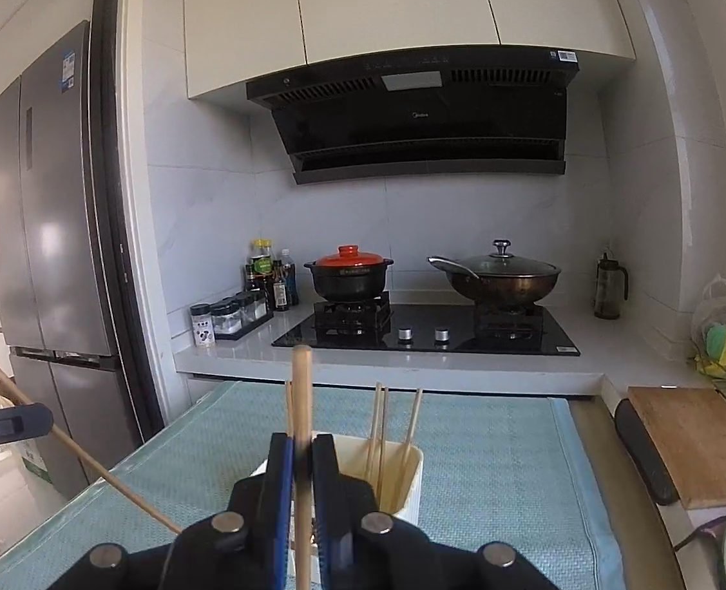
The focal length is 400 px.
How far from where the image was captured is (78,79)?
770 millimetres

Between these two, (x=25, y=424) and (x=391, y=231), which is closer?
(x=25, y=424)

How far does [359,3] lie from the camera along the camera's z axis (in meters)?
0.819

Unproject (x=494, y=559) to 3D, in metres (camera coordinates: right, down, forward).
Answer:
(0.031, 0.056, 0.069)

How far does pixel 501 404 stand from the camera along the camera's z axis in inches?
27.92

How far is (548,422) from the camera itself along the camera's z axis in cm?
63.4

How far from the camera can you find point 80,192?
838mm

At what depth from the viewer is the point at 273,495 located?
0.282ft

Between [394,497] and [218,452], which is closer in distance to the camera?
[394,497]

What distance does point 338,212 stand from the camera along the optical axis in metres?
1.339

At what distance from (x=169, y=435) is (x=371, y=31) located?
102.5 centimetres

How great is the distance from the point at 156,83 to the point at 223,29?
0.865 feet

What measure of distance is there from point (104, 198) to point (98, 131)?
178mm

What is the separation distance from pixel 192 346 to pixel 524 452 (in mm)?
839

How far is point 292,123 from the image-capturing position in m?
1.116

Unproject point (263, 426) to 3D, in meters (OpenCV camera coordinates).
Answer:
(-0.179, 0.241, 0.680)

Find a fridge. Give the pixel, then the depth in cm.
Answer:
[61,203], 86.7 cm

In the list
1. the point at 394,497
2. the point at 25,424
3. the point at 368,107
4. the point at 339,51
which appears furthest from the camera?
the point at 368,107
